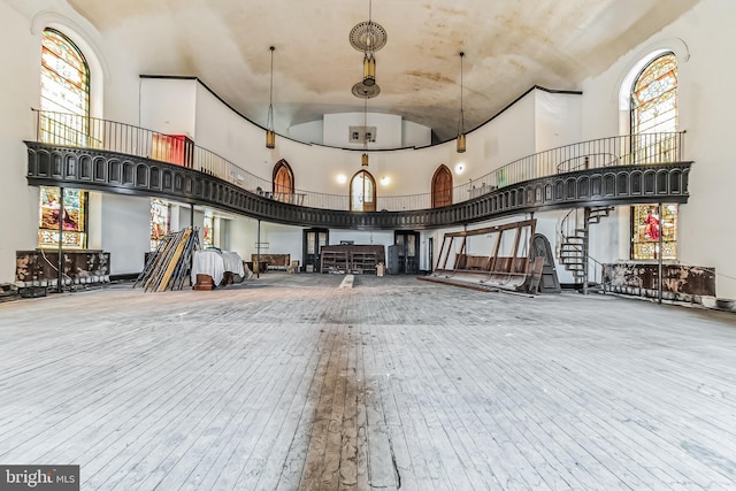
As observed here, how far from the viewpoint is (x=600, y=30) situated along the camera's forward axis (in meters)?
9.20

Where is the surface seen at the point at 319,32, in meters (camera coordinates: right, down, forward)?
(-1.67, -7.28, 11.22)

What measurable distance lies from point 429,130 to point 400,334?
18012mm

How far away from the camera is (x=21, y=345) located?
3.29 m

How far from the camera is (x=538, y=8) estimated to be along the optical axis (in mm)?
9203

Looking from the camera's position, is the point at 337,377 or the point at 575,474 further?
the point at 337,377

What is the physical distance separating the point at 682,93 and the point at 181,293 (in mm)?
12740

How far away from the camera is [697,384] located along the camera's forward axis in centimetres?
249

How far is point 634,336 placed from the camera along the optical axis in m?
4.09

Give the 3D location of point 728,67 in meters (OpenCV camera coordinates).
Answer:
(7.36, -3.64, 6.70)

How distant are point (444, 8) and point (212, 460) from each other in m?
12.1

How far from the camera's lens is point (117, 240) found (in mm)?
9914

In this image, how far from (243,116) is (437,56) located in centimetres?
840

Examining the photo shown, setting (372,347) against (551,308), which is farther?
(551,308)

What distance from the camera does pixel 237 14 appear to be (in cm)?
1010

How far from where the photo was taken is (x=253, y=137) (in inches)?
591

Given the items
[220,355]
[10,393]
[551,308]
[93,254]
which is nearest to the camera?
[10,393]

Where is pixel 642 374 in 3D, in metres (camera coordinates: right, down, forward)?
(2.24, 1.05, 2.68)

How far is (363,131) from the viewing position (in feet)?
60.3

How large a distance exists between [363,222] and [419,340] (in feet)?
45.4

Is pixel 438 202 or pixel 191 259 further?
pixel 438 202

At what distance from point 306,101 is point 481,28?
896cm

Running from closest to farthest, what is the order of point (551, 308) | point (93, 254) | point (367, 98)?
point (551, 308) < point (93, 254) < point (367, 98)
